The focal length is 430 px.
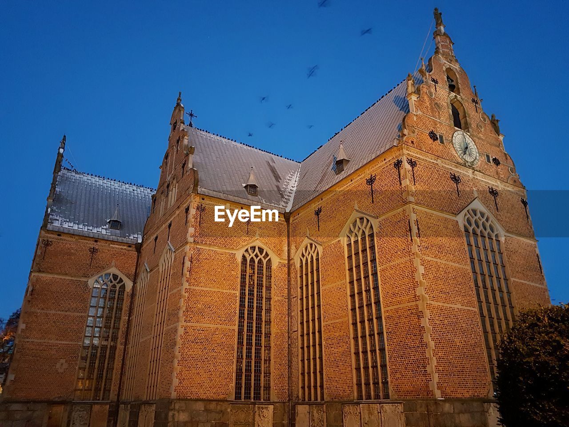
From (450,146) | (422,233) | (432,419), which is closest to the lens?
(432,419)

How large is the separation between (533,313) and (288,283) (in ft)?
36.6

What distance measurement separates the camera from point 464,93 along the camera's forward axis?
21.0m

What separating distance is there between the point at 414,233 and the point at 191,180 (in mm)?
11143

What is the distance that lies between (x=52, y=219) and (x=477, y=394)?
78.4 feet

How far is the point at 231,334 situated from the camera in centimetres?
1870

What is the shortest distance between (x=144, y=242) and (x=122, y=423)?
392 inches

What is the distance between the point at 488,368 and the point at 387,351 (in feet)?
11.3

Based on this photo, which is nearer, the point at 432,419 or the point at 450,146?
the point at 432,419

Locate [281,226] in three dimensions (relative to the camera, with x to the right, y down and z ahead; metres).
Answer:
(-0.17, 0.66, 22.53)

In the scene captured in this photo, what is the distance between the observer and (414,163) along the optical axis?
16.7 metres

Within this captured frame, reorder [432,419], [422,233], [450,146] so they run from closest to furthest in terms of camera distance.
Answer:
[432,419]
[422,233]
[450,146]

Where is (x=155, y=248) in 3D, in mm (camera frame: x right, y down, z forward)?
(-7136, 1953, 23922)

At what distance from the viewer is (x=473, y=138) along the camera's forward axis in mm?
19766

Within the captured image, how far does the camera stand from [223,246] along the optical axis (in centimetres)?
2014

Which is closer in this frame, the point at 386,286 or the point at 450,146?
the point at 386,286

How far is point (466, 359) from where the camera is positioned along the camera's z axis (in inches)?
561

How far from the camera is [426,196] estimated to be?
53.4 ft

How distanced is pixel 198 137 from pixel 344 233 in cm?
1204

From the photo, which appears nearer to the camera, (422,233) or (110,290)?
(422,233)

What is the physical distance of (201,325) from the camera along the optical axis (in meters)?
18.2

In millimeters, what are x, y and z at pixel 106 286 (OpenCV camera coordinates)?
(-10436, 4250, 25312)

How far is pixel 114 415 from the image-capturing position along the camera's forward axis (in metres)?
22.4
